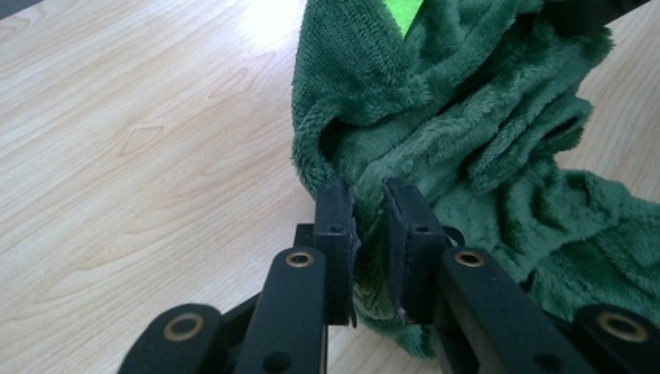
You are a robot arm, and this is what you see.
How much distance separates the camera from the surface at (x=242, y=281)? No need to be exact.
18cm

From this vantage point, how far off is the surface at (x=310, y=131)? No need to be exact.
10cm

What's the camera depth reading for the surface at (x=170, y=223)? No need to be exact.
20cm

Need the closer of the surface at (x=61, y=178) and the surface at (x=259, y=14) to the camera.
the surface at (x=61, y=178)

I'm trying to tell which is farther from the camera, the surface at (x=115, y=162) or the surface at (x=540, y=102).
the surface at (x=115, y=162)

